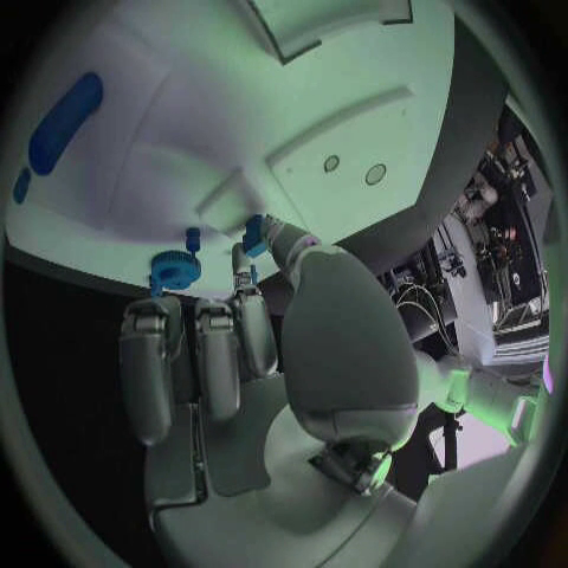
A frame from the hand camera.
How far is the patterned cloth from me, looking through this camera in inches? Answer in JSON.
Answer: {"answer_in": null}
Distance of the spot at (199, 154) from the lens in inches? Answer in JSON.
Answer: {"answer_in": 3.2}
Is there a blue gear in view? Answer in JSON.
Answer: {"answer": true}
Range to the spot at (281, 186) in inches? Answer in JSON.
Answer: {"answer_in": 4.6}
